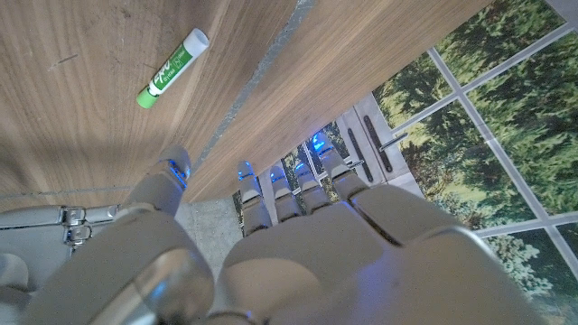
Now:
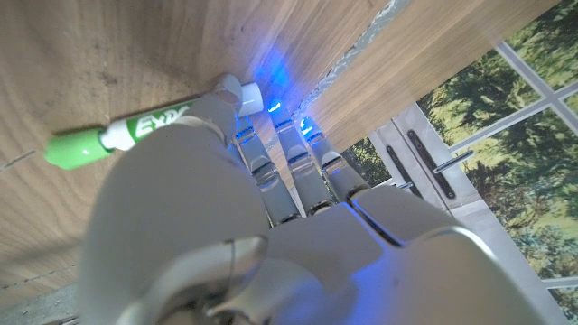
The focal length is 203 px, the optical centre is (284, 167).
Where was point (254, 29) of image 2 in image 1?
out of view
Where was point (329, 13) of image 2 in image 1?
out of view
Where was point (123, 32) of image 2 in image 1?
out of view
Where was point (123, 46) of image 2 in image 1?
out of view
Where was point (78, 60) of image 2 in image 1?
out of view
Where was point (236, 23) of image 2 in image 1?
out of view
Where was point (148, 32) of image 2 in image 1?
out of view
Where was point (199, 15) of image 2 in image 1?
out of view
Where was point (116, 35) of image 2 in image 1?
out of view
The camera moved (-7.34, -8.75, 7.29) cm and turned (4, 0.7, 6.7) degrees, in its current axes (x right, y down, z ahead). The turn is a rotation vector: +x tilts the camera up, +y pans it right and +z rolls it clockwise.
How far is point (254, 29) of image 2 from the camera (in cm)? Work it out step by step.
In image 1: out of view, so can't triangulate
Depth by eye ≈ 8.3 cm
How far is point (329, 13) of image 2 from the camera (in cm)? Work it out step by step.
In image 1: out of view, so can't triangulate
Depth by eye ≈ 9.3 cm
